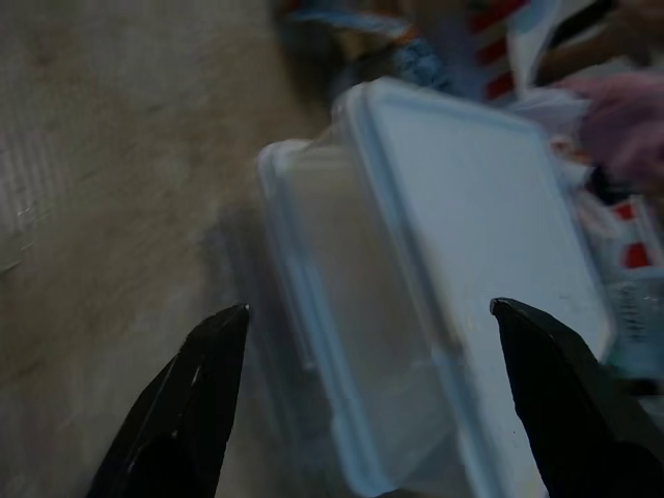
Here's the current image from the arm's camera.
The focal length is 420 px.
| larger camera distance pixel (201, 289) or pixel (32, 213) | pixel (201, 289) |
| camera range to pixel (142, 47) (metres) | 0.208 |
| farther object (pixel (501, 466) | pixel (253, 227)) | pixel (253, 227) |
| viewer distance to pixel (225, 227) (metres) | 0.206 |
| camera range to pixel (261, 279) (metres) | 0.208 |
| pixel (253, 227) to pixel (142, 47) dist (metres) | 0.106 |
